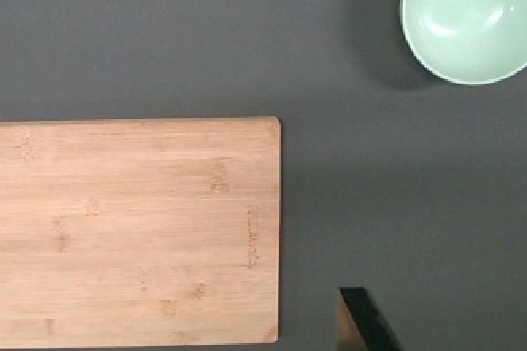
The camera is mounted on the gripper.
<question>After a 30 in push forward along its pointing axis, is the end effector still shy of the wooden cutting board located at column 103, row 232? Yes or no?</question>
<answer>no</answer>
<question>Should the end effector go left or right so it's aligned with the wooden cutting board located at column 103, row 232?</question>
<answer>left</answer>
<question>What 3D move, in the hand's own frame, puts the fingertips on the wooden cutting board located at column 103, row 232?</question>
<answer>3.3 in left, then 4.2 in down, then 16.9 in forward</answer>
